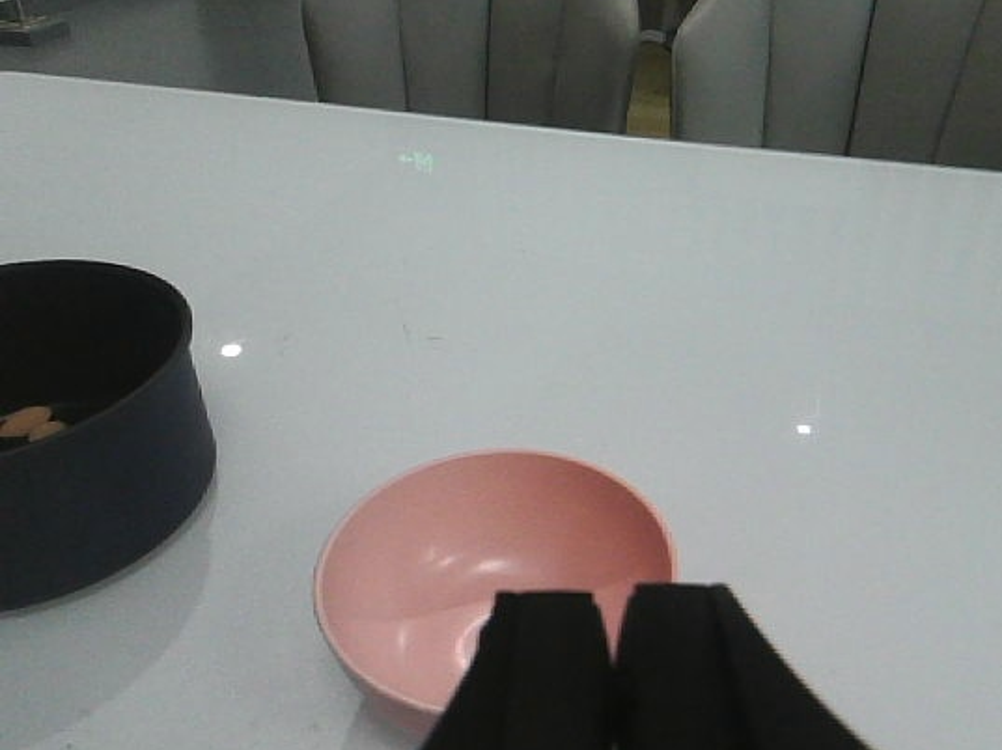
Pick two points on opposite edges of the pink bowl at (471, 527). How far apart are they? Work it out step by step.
True size ≈ 13.2 cm
Edges: (329, 641), (638, 496)
Apparent size = √((638 - 329)² + (641 - 496)²) = 341 px
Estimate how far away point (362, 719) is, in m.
0.356
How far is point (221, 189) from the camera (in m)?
0.762
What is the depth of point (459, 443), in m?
0.497
